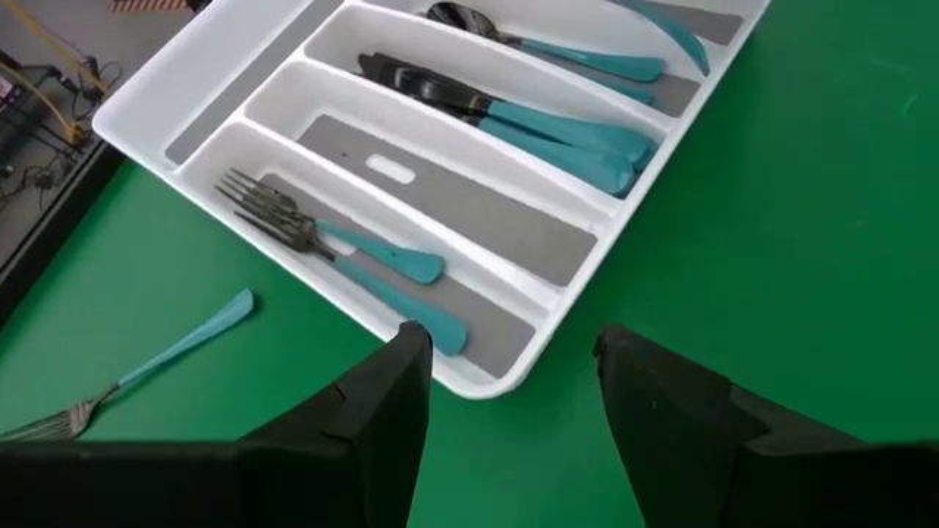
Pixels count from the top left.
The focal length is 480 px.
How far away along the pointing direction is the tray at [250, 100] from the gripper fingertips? 235 millimetres
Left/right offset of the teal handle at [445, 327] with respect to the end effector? 25 millimetres to the left
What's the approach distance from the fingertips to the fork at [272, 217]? 191 millimetres
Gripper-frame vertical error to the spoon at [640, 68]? 72 millimetres up
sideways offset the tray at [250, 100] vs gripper 159 millimetres to the left
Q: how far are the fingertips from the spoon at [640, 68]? 243 millimetres
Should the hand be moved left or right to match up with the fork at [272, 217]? left
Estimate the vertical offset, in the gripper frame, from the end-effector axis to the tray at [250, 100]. 53 millimetres up
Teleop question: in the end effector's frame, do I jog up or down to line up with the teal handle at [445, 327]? down
